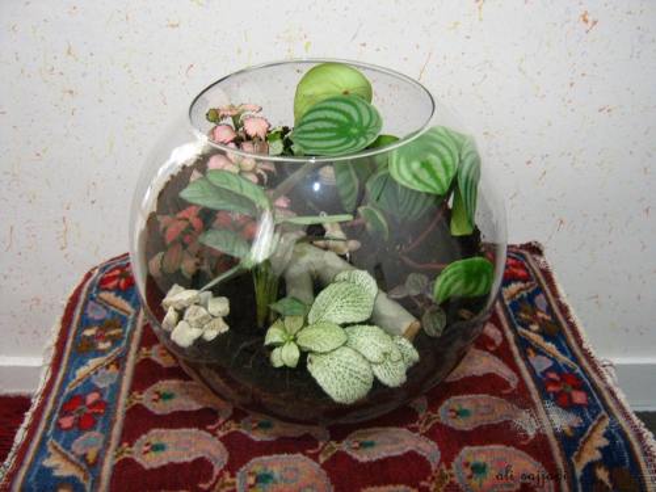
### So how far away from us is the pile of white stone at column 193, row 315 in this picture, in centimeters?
Somewhere near 75.6 cm.

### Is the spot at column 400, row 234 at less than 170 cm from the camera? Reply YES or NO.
YES

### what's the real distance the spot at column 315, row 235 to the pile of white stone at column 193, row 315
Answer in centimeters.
Roughly 11.5 cm.

